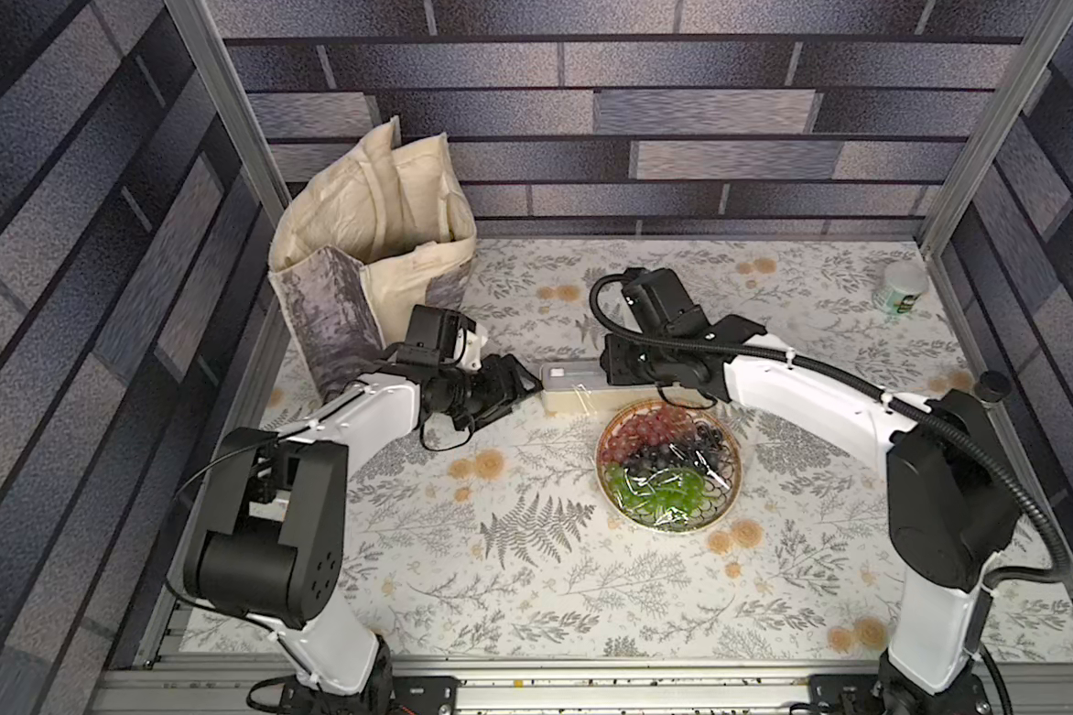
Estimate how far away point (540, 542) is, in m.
0.88
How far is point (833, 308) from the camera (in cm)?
113.7
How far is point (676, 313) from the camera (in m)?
0.71
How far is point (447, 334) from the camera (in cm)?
78.9
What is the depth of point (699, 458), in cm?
90.0
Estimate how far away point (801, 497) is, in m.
0.93
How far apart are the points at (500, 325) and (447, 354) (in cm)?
33.1
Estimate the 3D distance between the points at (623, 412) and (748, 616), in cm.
30.7
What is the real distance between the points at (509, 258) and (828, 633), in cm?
76.4
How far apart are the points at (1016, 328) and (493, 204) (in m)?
0.89
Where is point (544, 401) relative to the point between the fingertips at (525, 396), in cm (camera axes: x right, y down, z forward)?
2.3, 1.5, 5.6
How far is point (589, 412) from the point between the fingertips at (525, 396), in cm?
9.4
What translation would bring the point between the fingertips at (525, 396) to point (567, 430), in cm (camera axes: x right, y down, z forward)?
5.7, 5.8, 5.1
